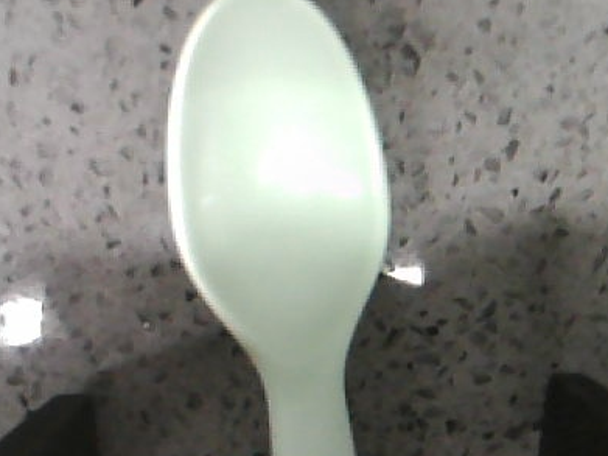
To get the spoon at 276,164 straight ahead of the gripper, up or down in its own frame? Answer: It's up in the gripper's frame.
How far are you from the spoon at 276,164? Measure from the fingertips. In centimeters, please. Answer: 4.3 centimeters away.
